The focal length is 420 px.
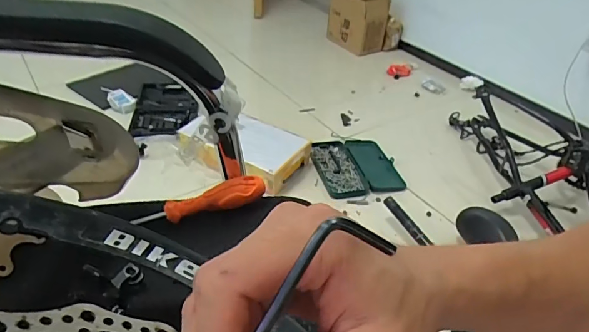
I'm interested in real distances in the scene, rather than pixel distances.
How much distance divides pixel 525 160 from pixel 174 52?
1.29 m

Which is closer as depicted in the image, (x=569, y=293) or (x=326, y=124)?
(x=569, y=293)

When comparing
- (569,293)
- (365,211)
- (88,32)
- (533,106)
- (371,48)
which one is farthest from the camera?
(371,48)

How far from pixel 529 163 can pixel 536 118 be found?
0.715 ft

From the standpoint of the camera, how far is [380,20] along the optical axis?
198.2 cm

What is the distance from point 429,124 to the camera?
1548 millimetres

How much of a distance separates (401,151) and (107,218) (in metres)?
1.25

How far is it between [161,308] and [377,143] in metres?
1.17

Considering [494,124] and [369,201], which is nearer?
[369,201]

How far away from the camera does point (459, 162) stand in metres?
1.42

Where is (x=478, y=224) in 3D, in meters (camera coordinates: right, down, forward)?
(0.460, 0.146, 1.054)

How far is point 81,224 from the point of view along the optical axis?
0.31 m

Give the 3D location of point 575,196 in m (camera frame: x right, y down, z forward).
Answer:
(0.898, 0.097, 1.344)

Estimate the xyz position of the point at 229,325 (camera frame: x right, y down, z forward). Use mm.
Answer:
(-20, 49, 128)

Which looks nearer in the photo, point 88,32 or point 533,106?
point 88,32

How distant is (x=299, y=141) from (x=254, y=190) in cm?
82.1

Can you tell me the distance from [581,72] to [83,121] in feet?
5.16

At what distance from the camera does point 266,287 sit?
0.13 meters

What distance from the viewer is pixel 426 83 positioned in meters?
1.76

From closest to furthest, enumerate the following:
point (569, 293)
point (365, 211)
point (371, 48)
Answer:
point (569, 293) < point (365, 211) < point (371, 48)

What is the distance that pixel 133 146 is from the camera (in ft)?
1.41

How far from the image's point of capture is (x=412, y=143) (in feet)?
4.84

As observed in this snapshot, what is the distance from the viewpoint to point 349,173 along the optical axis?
49.92 inches
